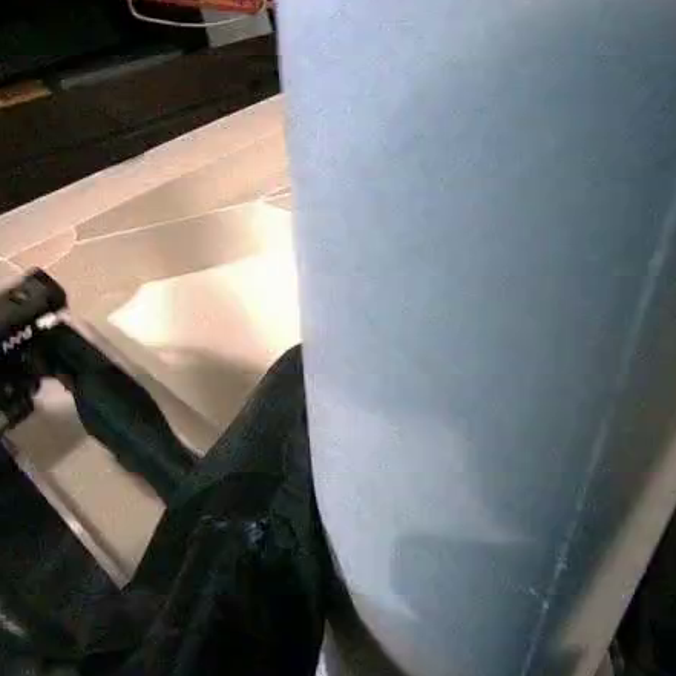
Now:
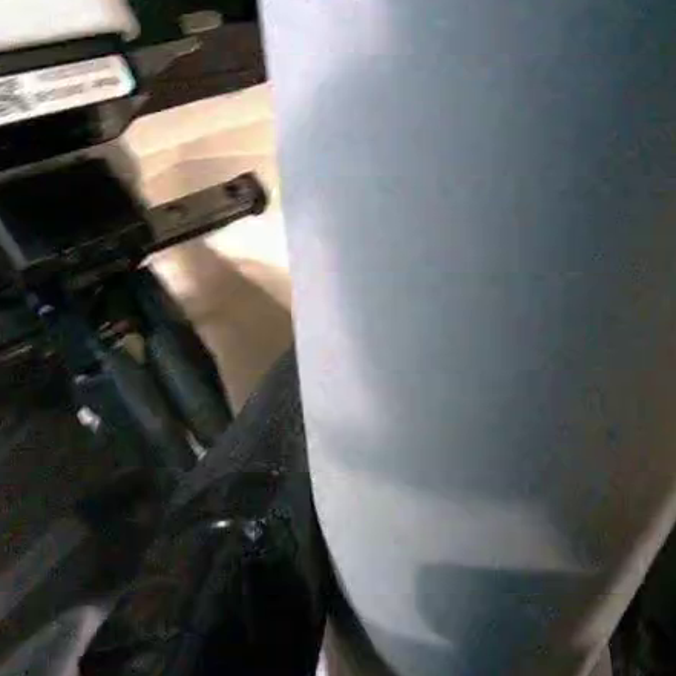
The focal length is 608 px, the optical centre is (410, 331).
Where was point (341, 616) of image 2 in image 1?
on the gripper
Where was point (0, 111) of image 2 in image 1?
out of view
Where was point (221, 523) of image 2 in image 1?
on the gripper
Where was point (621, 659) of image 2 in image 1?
on the gripper
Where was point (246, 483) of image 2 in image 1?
on the gripper
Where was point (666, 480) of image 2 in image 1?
on the gripper
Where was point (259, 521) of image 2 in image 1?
on the gripper
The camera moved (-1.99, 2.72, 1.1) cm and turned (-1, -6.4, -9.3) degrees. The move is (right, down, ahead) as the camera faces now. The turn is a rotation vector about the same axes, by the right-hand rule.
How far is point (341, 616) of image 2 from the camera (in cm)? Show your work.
In image 1: it moves with the camera, so can't triangulate
Depth by eye: about 7.9 cm
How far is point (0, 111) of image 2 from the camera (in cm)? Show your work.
In image 1: out of view, so can't triangulate
Depth by eye: about 13.8 cm
